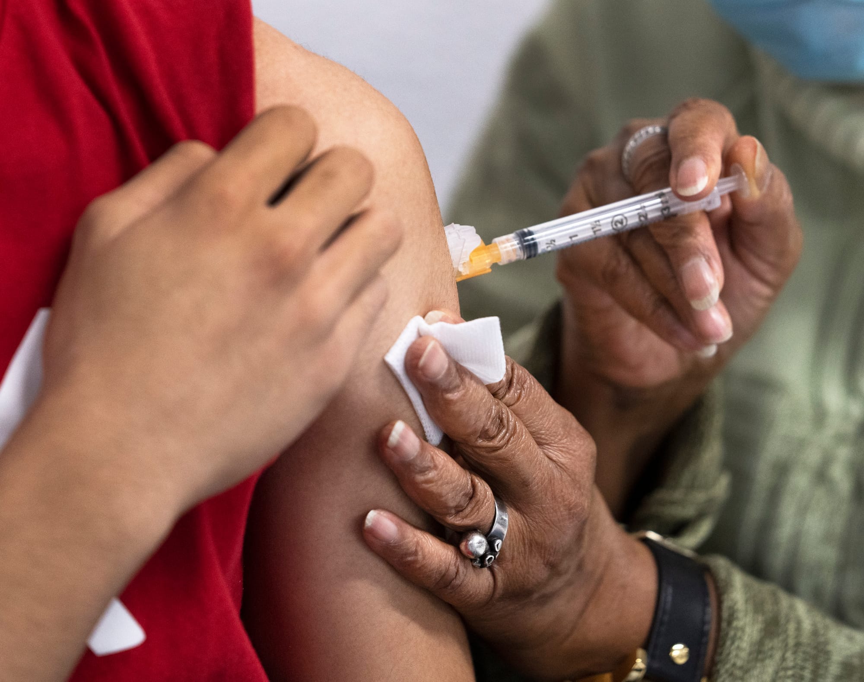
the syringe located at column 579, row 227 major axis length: 11.6 centimeters
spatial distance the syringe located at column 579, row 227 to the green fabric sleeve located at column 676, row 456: 15.1 centimeters
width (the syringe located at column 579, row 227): 1.0 centimeters
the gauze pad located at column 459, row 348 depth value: 38.1 centimeters
